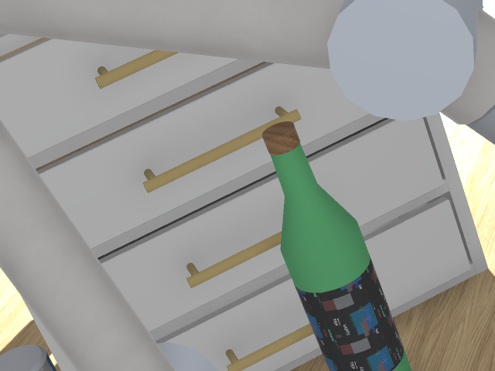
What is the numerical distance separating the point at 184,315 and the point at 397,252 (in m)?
0.233

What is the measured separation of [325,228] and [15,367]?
0.394 m

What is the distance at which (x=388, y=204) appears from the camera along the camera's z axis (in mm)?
1143

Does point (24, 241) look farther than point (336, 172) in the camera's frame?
No

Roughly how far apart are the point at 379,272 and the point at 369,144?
0.144 meters

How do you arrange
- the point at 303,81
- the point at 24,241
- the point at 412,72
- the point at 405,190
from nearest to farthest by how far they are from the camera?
the point at 412,72
the point at 24,241
the point at 303,81
the point at 405,190

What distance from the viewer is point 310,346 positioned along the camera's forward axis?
1.171 m

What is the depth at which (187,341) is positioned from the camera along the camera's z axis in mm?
1125

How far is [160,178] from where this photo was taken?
40.17 inches

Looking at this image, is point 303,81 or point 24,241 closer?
point 24,241

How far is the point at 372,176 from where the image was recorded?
1126 millimetres

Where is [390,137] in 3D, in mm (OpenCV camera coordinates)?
(143, -49, 1117)

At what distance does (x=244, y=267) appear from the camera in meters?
1.117

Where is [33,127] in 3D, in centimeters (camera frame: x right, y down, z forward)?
(-19.3, -5.3, 100.4)

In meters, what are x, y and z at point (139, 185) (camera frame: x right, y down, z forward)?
(-0.102, 0.000, 1.053)

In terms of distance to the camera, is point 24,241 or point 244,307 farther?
point 244,307

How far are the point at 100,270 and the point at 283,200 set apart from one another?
0.735 feet

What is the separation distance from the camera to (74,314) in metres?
0.942

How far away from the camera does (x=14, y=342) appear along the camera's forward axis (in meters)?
1.458

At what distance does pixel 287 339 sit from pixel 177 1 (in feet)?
1.547

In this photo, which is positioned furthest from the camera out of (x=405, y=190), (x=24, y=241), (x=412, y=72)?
(x=405, y=190)

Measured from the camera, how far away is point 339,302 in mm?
1016

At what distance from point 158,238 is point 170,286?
5.4cm
